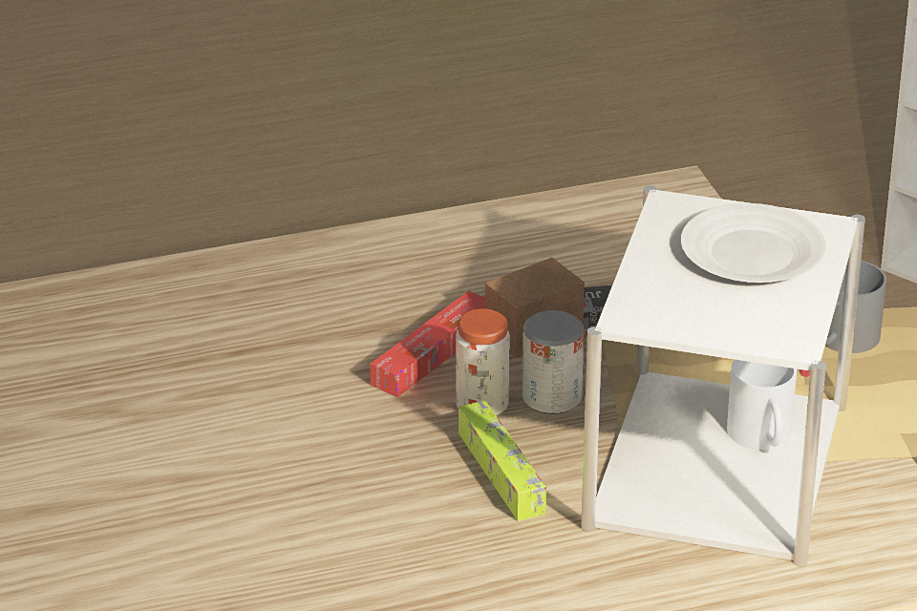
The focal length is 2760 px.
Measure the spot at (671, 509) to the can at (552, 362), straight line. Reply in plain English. distance from the spot at (671, 509) to the can at (552, 362) is roughly 0.25 meters
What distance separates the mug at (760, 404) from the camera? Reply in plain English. The mug at (760, 404) sits 3.28 meters from the camera.
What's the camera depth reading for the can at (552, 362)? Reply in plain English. The distance between the lens and the can at (552, 362) is 3.35 meters.
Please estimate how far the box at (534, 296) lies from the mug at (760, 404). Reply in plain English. The direct distance between the box at (534, 296) and the mug at (760, 404) works out to 0.35 meters.
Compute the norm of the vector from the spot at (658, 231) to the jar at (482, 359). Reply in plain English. Taking depth into account, the spot at (658, 231) and the jar at (482, 359) are 0.28 meters apart.
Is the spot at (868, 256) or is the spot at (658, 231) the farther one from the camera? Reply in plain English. Measured from the camera, the farther of the spot at (868, 256) and the spot at (658, 231) is the spot at (868, 256).
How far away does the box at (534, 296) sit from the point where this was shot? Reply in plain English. The box at (534, 296) sits 3.47 meters from the camera.
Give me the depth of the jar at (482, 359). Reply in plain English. From the viewpoint of this photo, the jar at (482, 359) is 3.33 meters away.
